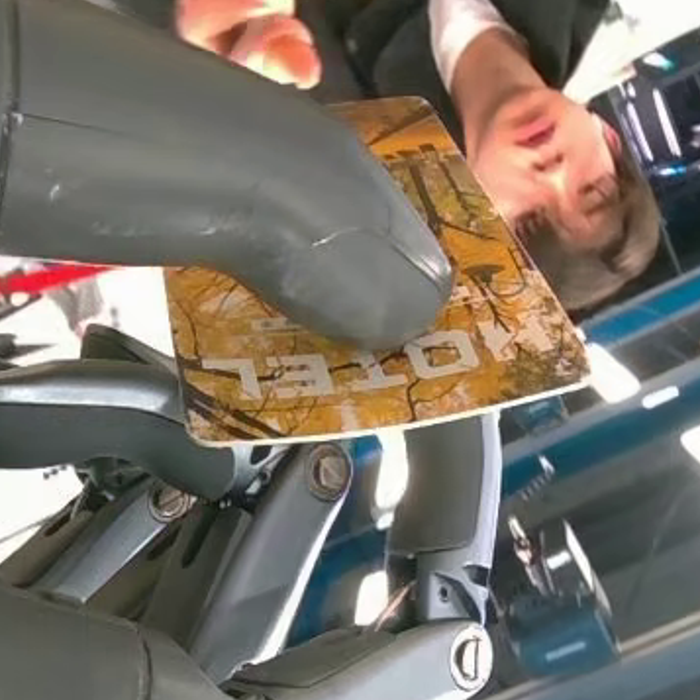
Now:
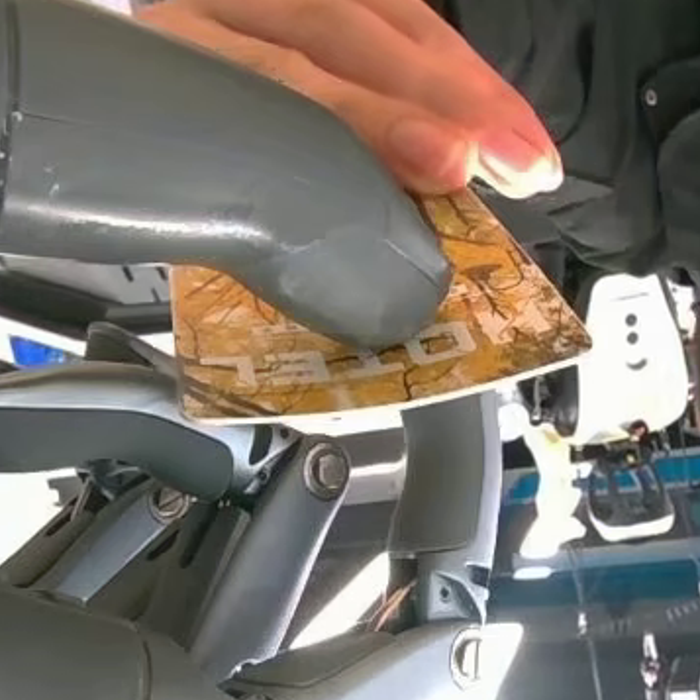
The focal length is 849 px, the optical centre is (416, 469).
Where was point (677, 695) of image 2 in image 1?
[552, 560]
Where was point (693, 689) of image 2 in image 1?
[563, 549]
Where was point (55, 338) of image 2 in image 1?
out of view
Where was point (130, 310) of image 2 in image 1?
out of view
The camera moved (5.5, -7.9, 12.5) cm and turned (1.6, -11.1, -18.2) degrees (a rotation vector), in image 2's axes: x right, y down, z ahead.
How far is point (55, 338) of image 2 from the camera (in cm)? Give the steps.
Match in image 1: out of view, so can't triangulate
Depth by eye ≈ 113.3 cm
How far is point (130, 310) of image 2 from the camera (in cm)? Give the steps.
Match in image 1: out of view, so can't triangulate
Depth by eye ≈ 124.9 cm
